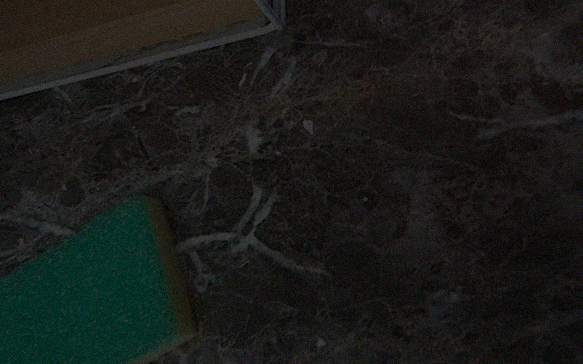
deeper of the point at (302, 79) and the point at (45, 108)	point at (45, 108)
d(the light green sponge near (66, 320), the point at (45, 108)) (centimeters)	13.9
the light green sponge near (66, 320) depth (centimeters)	23.7
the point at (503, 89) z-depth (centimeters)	19.3
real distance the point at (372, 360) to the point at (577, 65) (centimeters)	15.0
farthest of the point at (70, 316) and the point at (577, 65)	point at (70, 316)
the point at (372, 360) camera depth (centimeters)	19.0
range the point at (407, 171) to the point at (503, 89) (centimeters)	5.7
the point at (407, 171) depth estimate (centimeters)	20.3
